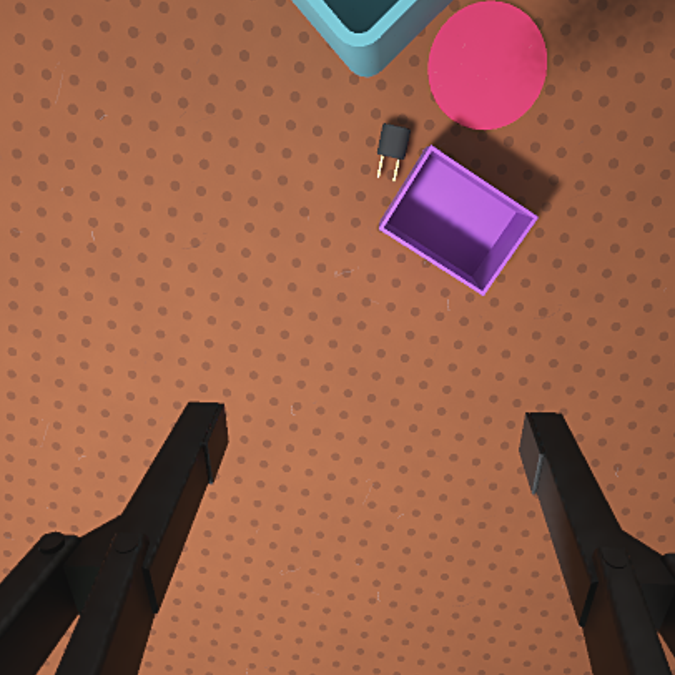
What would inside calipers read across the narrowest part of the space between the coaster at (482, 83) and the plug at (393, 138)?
2.9 cm.

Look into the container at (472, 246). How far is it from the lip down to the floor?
5.8 cm.

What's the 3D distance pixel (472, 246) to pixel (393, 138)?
10.8 cm.

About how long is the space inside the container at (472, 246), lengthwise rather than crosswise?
8.7 cm.

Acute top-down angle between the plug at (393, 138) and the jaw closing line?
80°.

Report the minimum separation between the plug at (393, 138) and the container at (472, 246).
0.7 cm.

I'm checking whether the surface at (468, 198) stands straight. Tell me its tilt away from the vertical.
90°.

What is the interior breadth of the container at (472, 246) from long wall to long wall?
6.3 cm.

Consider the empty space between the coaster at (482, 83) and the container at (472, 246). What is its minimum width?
2.8 cm.

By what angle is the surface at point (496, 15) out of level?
0°.

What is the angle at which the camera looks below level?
73°.

